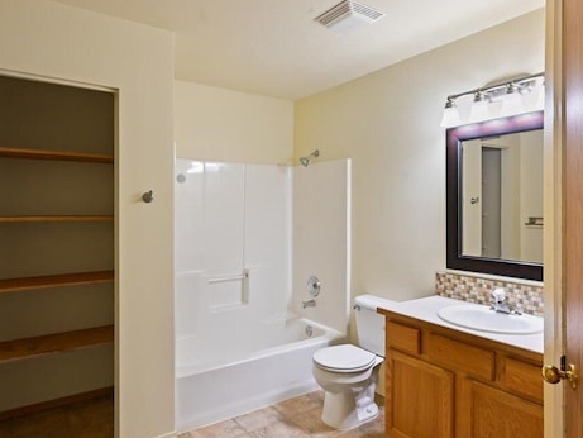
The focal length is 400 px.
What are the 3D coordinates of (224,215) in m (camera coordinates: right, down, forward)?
(-0.59, -0.02, 3.52)

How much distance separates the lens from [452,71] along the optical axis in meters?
2.62

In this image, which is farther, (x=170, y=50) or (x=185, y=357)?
(x=185, y=357)

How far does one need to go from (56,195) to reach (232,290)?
1.59 metres

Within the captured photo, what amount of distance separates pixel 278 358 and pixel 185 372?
696mm

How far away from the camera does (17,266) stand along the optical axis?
265 centimetres

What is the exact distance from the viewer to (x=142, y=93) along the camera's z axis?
90.8 inches

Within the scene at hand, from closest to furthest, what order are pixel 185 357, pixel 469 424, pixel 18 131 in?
pixel 469 424 → pixel 18 131 → pixel 185 357

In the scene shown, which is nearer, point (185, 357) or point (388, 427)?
point (388, 427)

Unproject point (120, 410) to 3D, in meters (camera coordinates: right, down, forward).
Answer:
(-0.97, 1.09, 2.20)

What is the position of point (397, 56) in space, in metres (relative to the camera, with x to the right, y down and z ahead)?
(0.72, -1.11, 2.83)

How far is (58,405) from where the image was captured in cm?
282

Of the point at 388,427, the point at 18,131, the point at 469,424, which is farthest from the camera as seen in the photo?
the point at 18,131

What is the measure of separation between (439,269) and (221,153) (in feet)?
6.67

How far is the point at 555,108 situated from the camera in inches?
47.1

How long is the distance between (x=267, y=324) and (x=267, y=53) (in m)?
2.31

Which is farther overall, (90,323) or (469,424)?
(90,323)

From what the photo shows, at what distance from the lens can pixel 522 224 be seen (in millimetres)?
2236

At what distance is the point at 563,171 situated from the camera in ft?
3.83

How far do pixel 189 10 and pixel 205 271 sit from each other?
200cm

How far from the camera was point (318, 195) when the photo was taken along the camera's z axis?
3.61m

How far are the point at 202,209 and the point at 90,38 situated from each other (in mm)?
1560

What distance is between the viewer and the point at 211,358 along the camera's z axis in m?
3.36
